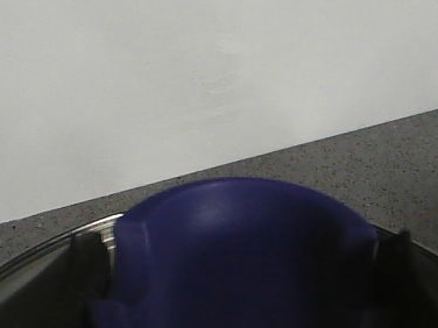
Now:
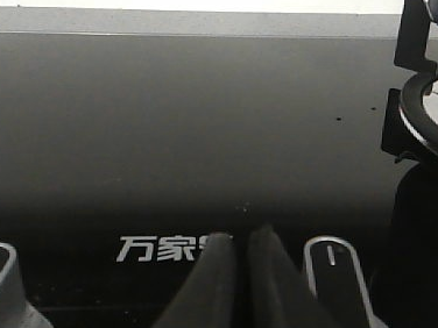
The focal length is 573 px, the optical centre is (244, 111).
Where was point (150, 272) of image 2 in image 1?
out of view
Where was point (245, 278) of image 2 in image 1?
on the gripper
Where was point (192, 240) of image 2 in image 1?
out of view
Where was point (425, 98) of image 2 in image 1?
out of view
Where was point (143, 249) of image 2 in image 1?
out of view
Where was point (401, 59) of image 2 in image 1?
out of view
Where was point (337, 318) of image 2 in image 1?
on the gripper
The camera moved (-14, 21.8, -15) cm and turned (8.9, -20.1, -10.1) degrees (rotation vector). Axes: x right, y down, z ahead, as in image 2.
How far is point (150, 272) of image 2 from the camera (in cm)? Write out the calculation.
In image 1: out of view, so can't triangulate
Depth ~ 21.9 cm
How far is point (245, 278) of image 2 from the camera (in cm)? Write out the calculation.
In image 1: it moves with the camera, so can't triangulate
Depth ~ 10.1 cm
